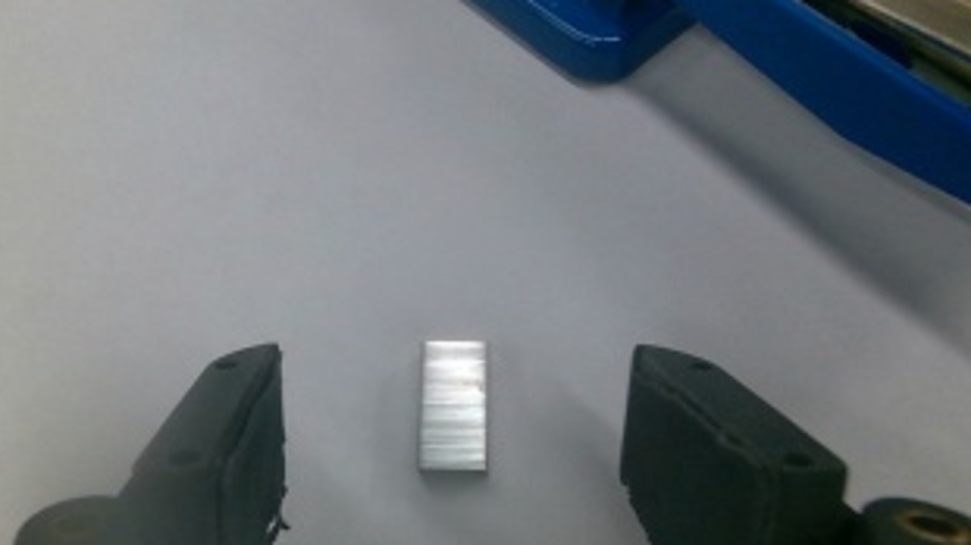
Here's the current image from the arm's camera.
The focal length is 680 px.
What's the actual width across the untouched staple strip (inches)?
0.5 inches
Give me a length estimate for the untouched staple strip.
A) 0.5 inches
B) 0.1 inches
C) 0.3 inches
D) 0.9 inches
D
